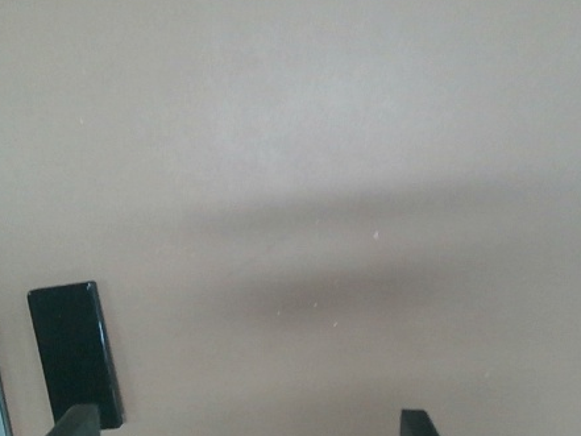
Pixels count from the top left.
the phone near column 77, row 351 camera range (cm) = 52.4
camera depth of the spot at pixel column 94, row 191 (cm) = 50.8
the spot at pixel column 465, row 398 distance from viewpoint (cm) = 51.1
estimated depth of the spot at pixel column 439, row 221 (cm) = 49.3
